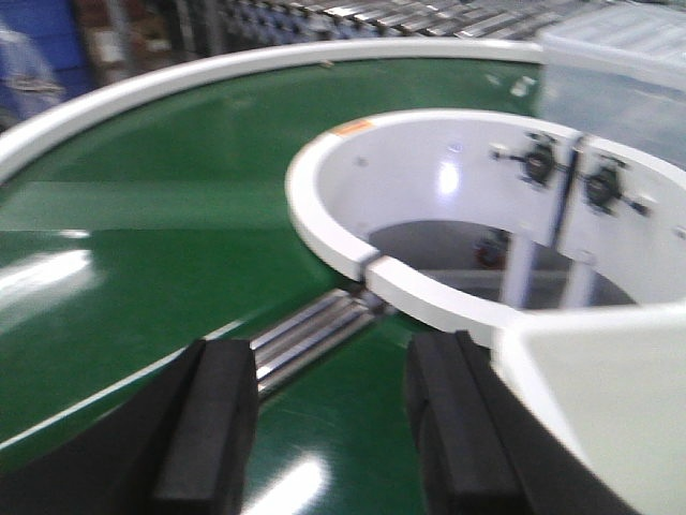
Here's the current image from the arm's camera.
Comparing the spot at pixel (159, 462) with the spot at pixel (478, 186), the object at greater depth is the spot at pixel (478, 186).
Looking through the camera, the spot at pixel (623, 385) is about 14.4 inches away.
From the camera's viewpoint, the farther of the spot at pixel (34, 385) and the spot at pixel (562, 50) is the spot at pixel (562, 50).
In this image, the depth of the spot at pixel (449, 206) is roughly 42.5 inches.
